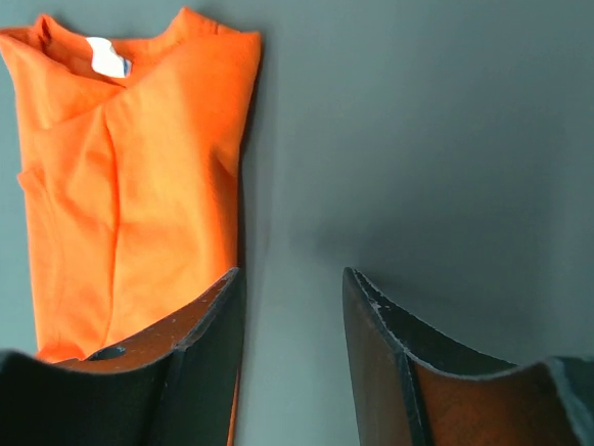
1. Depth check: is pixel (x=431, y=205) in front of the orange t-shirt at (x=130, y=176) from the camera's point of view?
yes
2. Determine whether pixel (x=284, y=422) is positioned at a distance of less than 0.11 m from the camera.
no
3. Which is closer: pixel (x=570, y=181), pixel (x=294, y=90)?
Pixel (x=570, y=181) sits closer.
